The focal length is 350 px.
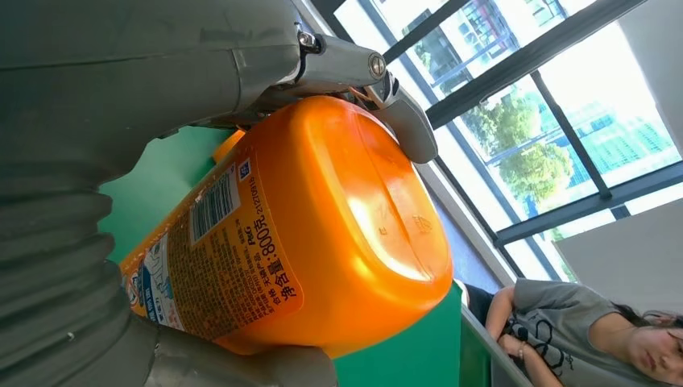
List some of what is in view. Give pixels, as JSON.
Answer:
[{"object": "bottle", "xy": [310, 226]}]

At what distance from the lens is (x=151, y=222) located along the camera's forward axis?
347mm
